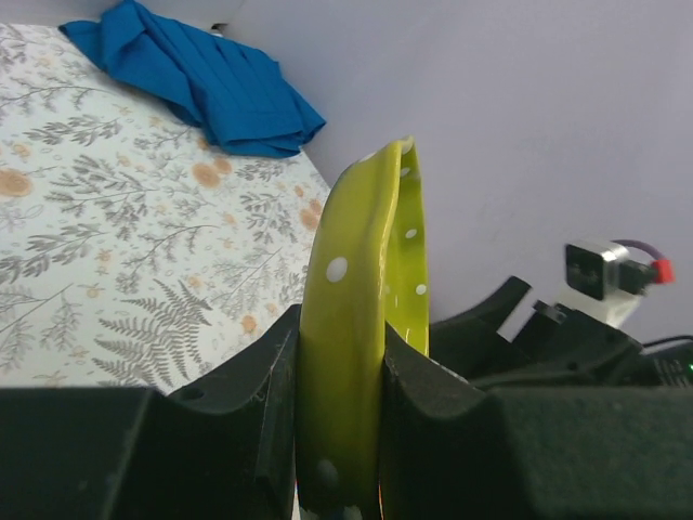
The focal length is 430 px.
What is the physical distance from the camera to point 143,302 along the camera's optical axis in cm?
42.4

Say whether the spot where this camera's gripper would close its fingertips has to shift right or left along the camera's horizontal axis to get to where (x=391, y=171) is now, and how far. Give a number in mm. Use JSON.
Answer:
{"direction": "right", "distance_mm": 18}

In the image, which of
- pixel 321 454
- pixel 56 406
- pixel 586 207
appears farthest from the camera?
pixel 586 207

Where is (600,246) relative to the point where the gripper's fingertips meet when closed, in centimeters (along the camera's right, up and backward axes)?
(20.5, 3.2, -17.7)

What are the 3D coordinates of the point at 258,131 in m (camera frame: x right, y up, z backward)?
(-0.118, 0.197, -0.630)

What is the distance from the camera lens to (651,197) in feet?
1.98

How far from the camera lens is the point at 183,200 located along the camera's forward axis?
20.43 inches

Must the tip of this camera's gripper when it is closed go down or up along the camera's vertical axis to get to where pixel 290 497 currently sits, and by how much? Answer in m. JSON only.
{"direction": "down", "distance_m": 0.041}

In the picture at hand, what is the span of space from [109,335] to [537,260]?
635 mm

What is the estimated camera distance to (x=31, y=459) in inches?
1.21

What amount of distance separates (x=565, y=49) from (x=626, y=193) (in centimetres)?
22.4

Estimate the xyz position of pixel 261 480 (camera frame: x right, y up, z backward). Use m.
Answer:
(-0.013, -0.036, -0.070)

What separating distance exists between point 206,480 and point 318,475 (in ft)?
0.20

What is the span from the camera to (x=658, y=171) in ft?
1.93

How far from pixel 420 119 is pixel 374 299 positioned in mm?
658

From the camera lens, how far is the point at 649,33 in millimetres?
541

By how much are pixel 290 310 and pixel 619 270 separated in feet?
0.95

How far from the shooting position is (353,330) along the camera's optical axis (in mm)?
107

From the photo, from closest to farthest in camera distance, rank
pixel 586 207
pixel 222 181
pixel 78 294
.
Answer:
pixel 78 294
pixel 222 181
pixel 586 207

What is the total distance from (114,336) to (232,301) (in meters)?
0.14

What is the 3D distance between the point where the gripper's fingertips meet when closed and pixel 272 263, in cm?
44.1

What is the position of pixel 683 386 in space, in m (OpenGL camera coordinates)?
(0.252, -0.089, -0.306)

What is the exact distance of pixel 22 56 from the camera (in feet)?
1.47

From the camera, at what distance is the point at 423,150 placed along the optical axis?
719 millimetres

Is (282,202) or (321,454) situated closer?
(321,454)

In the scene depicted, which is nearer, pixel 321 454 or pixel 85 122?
pixel 321 454

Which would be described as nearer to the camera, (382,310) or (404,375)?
(404,375)
